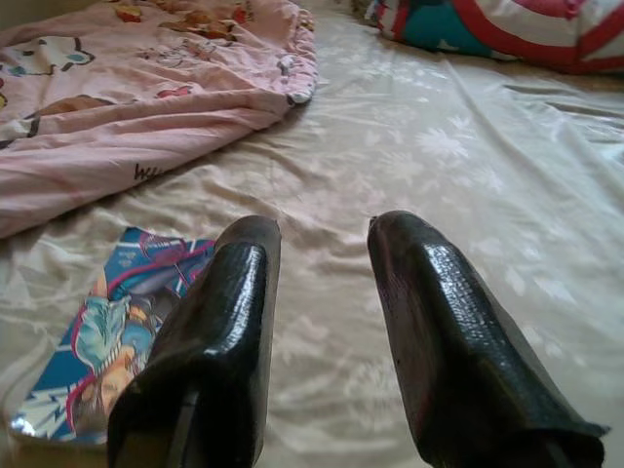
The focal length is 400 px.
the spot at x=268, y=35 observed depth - 36.3 inches
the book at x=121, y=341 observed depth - 13.0 inches
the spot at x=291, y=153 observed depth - 23.2 inches
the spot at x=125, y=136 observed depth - 20.4 inches
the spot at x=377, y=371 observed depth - 13.2 inches
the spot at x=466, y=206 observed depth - 20.7 inches
